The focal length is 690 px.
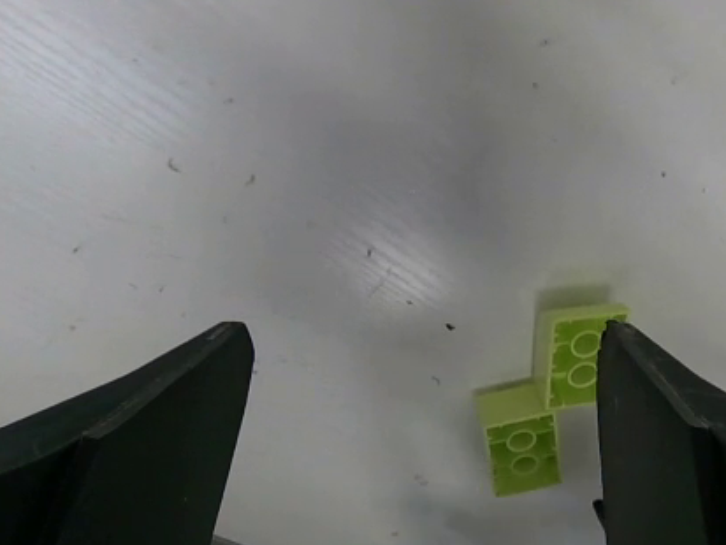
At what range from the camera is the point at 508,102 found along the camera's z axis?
0.23m

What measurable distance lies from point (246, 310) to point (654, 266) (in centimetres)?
16.5

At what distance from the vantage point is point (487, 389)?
11.99 inches

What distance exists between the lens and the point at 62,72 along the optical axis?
0.22 meters

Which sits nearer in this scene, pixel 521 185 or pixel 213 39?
pixel 213 39

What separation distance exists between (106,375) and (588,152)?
0.679 ft

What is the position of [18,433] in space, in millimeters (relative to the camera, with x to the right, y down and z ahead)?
(-45, 21, 94)

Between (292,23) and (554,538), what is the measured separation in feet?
0.97

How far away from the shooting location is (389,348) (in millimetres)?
289

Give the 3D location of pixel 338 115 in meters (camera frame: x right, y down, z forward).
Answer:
(-0.008, -0.053, 0.233)

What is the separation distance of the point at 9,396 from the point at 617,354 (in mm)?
254

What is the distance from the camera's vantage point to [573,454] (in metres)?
0.33

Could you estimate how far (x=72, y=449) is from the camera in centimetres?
8.7

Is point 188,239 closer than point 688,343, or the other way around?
point 188,239

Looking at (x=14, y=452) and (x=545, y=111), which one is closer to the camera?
(x=14, y=452)

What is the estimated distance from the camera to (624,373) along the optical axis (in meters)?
0.11

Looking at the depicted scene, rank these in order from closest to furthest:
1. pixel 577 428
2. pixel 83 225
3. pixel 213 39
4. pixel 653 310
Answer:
pixel 213 39 < pixel 83 225 < pixel 653 310 < pixel 577 428

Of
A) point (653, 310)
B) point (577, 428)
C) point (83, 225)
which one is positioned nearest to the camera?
point (83, 225)

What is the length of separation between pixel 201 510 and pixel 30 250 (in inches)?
6.41

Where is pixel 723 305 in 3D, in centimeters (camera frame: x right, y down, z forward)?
(15.7, 1.4, 28.8)

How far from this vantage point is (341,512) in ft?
1.12

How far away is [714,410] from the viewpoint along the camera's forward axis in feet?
0.30

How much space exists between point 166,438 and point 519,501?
277 mm
